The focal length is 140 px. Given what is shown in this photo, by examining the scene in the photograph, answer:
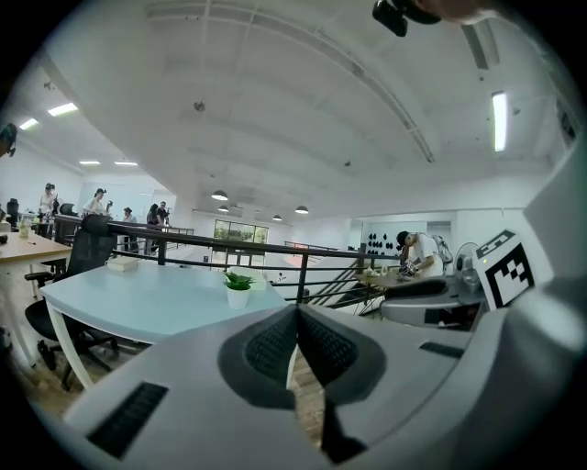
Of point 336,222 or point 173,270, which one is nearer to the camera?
point 173,270

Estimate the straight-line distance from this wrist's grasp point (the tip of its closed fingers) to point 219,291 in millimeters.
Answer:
752

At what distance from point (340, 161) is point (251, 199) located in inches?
187.71

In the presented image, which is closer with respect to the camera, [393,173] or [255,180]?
[393,173]

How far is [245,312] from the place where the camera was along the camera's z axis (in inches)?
20.73

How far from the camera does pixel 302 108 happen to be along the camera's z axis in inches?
84.76

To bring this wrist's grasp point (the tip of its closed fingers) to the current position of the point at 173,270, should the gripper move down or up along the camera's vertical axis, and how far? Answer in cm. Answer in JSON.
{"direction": "down", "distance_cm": 20.1}

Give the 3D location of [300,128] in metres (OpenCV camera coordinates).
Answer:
(0.148, -2.474, 2.723)

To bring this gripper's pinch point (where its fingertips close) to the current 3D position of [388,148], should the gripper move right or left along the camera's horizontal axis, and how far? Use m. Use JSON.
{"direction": "right", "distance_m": 2.315}

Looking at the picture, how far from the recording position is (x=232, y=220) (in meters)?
6.890

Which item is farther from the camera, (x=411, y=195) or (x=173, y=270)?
(x=411, y=195)

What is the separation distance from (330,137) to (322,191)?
119.47 inches

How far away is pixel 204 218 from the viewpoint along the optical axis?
6.343 metres

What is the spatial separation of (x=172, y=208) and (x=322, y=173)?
18.265 feet

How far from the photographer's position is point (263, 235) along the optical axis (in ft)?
25.083

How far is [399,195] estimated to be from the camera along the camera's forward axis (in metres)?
3.064

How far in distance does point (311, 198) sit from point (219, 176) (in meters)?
4.246

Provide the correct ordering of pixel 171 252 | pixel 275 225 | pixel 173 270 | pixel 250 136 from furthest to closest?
pixel 275 225 → pixel 171 252 → pixel 250 136 → pixel 173 270

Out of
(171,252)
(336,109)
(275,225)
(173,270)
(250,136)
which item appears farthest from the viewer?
(275,225)

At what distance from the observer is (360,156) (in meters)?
3.275

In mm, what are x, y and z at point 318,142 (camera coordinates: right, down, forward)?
(631, -2375, 3101)

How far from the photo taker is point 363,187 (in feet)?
13.541

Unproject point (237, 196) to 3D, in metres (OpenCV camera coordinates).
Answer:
(-2.871, -1.953, 6.519)

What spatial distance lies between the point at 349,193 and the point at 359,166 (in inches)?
42.71

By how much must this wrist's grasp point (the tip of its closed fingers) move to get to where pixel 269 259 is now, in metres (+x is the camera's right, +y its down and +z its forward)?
(-1.543, 1.423, 8.247)

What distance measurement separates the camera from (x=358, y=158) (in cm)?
337.8

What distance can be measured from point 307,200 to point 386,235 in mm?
3941
